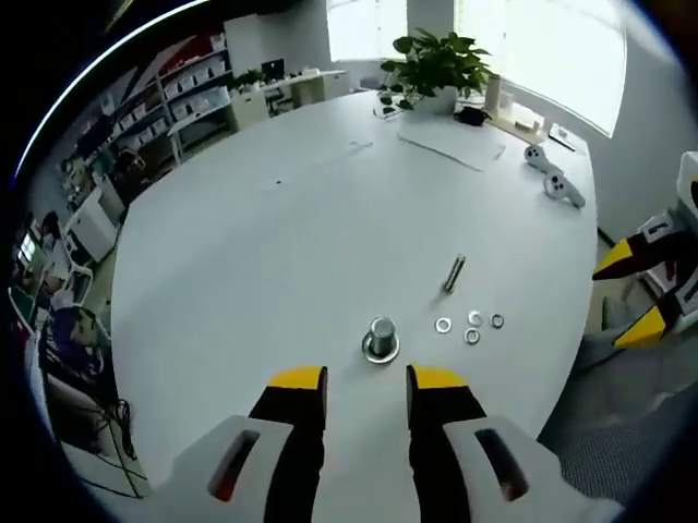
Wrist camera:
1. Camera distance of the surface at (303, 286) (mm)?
282
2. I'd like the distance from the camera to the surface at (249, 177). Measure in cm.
46.9
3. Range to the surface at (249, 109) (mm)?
2015
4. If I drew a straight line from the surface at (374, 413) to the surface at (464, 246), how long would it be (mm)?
246
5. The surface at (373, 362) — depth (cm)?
21.3
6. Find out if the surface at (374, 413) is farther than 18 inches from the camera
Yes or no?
No.
